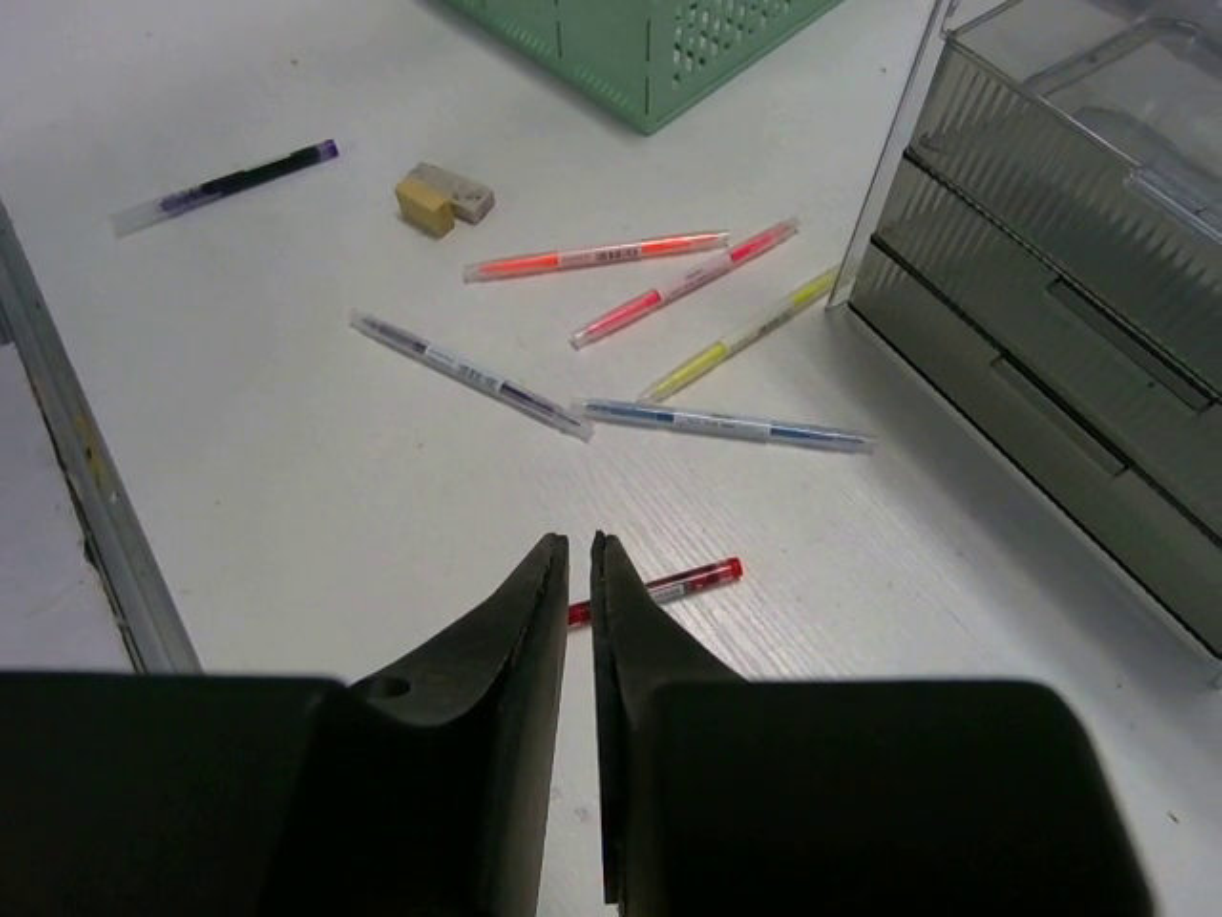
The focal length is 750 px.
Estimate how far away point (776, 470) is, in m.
0.368
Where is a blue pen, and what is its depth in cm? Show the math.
Pixel: (596, 409)
Edges: (573, 406), (874, 444)
Apparent size = sqrt((874 - 573)^2 + (444 - 406)^2) = 303 px
Actual size ≈ 15.2 cm
Distance from the camera = focal length * actual size / apparent size = 750 * 15.2 / 303 = 37.6 cm
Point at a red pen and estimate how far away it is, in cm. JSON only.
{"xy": [718, 266], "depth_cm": 41.9}
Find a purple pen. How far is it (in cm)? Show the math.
Pixel: (226, 186)
Edges: (113, 227), (335, 145)
Apparent size = sqrt((335 - 113)^2 + (227 - 145)^2) = 237 px
Actual size ≈ 14.5 cm
Distance from the camera = focal length * actual size / apparent size = 750 * 14.5 / 237 = 45.9 cm
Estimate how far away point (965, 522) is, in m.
0.354
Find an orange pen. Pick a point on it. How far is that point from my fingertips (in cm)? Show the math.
Where the fingertips would meet: pixel (579, 553), depth ≈ 14.9 cm
Orange pen: pixel (690, 243), depth ≈ 43.0 cm
Ahead = object depth - fingertip depth = 43.0 - 14.9 = 28.1 cm
Right of the fingertips ≈ 5.1 cm
Down from the fingertips ≈ -14.7 cm
Total distance = sqrt(ahead^2 + right^2 + down^2) = sqrt(28.1^2 + 5.1^2 + (-14.7)^2) = 32.1 cm
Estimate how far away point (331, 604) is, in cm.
34.3
